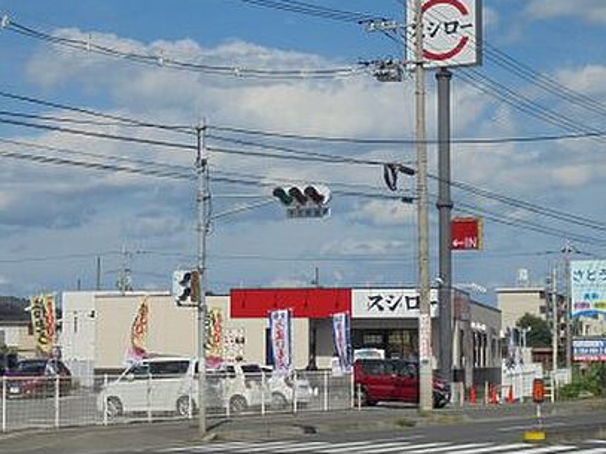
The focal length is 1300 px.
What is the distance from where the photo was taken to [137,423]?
3553cm

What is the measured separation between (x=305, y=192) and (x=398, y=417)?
870 cm

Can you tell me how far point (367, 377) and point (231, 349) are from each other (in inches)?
1049

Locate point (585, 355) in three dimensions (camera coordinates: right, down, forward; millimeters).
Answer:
(14689, 6647, 68052)

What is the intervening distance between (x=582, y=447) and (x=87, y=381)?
1444 cm

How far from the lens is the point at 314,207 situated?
113ft

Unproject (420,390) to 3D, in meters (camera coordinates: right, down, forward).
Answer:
(3.72, 5.18, 41.37)

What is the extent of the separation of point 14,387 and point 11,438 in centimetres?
201

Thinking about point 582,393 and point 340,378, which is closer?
point 340,378

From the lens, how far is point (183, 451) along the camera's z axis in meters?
27.4

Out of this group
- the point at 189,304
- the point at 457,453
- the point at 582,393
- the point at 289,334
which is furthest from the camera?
the point at 582,393

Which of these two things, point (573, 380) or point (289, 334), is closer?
point (289, 334)

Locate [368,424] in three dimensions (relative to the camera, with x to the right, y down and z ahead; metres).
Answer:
(1.80, 5.44, 35.93)

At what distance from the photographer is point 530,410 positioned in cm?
4752

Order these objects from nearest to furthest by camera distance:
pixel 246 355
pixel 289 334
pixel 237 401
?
pixel 237 401, pixel 289 334, pixel 246 355

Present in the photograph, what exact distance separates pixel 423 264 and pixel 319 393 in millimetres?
7047

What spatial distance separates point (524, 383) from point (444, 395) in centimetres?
1170

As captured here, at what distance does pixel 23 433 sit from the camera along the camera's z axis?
31.5 metres

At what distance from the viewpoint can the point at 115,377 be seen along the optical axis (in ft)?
123

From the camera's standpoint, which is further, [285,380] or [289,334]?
[289,334]

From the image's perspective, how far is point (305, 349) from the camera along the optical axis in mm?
78545

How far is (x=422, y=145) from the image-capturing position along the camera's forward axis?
139ft

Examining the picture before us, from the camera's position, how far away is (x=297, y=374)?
4367 cm
